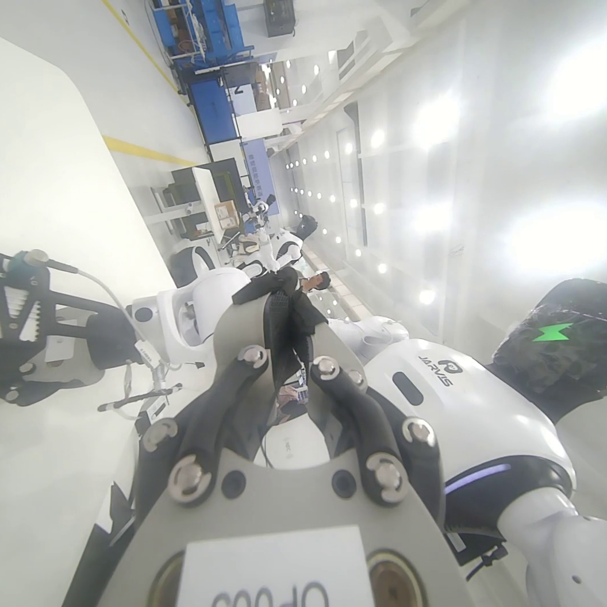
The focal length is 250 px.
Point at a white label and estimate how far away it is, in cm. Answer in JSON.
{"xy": [316, 568], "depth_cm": 5.1}
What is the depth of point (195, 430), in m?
0.075
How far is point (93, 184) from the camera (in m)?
0.455
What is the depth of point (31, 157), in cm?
34.0
